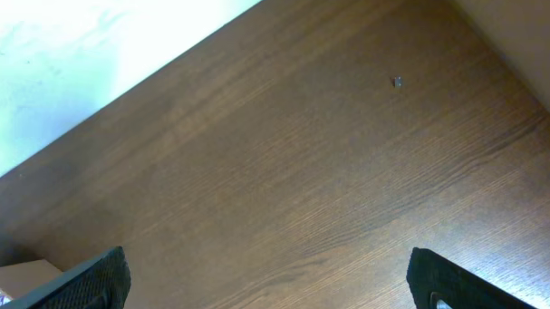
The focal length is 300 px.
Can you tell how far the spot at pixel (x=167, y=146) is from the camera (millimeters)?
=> ~498 mm
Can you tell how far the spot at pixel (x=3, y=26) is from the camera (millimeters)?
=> ~329 mm
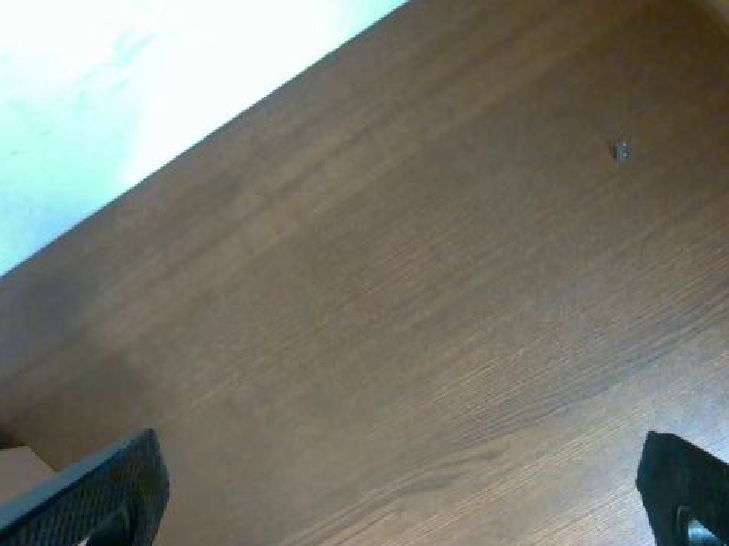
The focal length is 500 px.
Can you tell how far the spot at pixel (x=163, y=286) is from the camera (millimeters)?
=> ~529 mm
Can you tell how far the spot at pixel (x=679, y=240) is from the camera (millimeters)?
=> ~402 mm
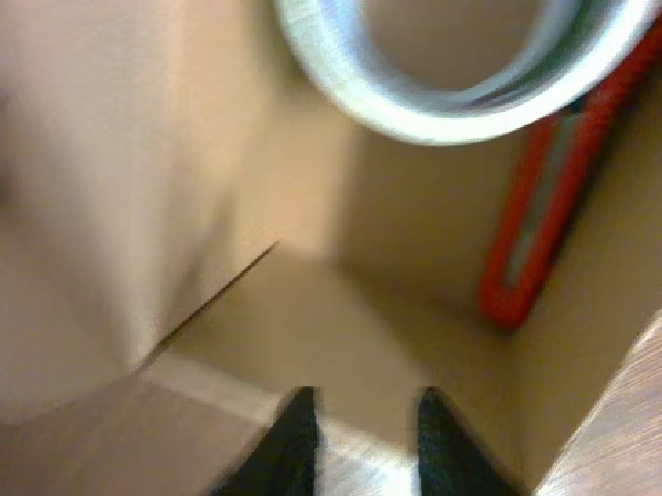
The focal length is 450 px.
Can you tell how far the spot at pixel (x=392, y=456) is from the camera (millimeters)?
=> ~142 mm
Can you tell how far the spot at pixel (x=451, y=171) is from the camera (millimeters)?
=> ~198 mm
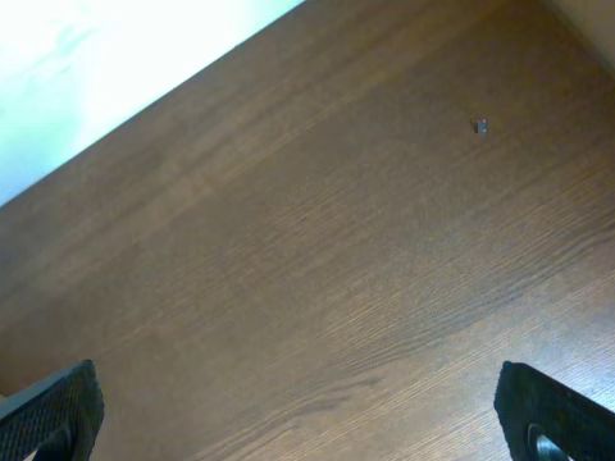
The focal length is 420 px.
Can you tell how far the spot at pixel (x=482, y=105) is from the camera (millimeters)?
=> ~451 mm
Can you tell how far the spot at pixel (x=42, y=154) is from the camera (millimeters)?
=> ~501 mm
